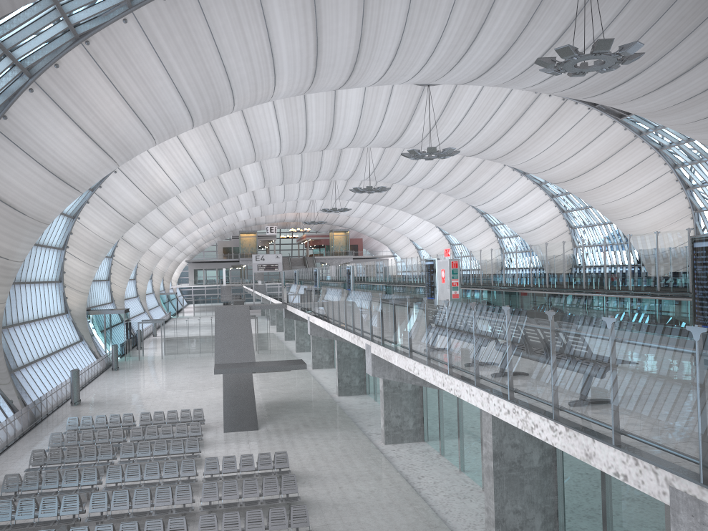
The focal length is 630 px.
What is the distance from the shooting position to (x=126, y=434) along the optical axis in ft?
85.7

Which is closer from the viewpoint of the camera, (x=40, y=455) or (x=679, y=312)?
(x=679, y=312)

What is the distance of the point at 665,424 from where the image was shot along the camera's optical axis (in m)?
4.57

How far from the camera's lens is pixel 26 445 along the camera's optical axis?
25054mm

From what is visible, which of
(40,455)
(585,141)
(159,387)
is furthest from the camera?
(585,141)

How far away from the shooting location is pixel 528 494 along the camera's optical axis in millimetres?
14461

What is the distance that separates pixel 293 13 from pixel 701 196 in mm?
38744

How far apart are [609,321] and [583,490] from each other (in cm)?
988

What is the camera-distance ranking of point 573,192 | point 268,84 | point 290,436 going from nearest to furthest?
point 290,436 → point 268,84 → point 573,192

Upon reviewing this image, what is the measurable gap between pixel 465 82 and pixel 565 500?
88.6 feet

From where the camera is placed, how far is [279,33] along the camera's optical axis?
26504 millimetres

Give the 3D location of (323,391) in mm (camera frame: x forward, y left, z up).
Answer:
(34778, 1649, -6930)

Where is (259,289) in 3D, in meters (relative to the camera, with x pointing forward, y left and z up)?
(55.72, 8.30, -2.11)

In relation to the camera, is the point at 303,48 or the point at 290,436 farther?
the point at 303,48

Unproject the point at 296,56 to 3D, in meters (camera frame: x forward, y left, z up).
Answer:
(28.27, 2.55, 9.32)

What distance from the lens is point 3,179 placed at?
995 inches

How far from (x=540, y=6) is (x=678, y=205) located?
30.5m

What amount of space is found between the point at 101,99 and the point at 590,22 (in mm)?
21896

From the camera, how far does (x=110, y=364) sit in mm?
48287

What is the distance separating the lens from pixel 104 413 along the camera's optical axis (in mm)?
30718

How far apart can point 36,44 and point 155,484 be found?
14970 millimetres

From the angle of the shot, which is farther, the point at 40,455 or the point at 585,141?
the point at 585,141

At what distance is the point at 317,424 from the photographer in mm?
27333
